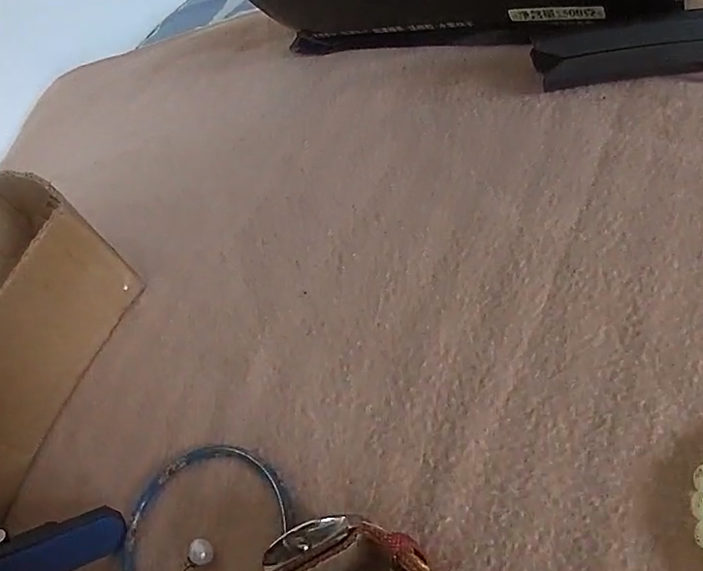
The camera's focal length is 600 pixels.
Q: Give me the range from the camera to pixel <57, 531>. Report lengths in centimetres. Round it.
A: 18
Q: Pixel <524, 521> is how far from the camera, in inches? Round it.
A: 5
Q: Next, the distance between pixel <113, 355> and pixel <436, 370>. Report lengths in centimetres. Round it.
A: 16
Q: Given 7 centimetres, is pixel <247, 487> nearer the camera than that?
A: no
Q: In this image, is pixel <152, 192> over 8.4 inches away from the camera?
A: yes
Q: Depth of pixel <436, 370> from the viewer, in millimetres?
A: 179
